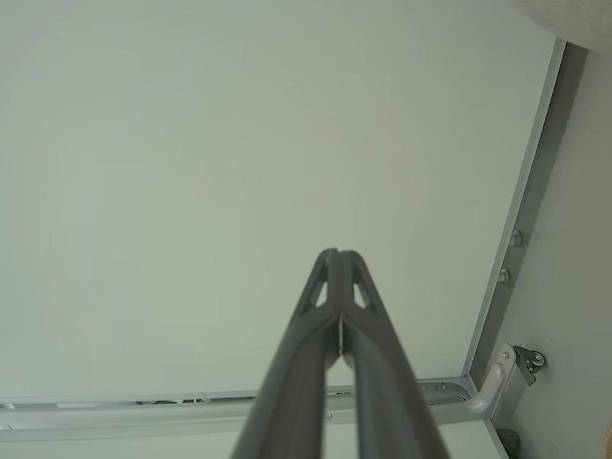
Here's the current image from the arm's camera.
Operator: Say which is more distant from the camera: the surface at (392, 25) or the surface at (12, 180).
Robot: the surface at (12, 180)
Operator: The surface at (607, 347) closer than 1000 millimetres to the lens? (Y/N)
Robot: Y
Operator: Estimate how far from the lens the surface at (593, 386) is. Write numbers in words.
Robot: five hundred sixty-eight millimetres
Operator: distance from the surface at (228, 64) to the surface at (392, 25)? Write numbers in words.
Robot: two hundred fifty-seven millimetres
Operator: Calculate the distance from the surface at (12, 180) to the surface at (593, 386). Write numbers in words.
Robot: one thousand forty-nine millimetres
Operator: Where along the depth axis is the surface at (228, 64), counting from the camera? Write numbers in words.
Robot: five hundred sixty-four millimetres
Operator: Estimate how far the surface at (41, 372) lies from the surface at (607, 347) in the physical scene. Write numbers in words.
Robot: one thousand one hundred fifty millimetres
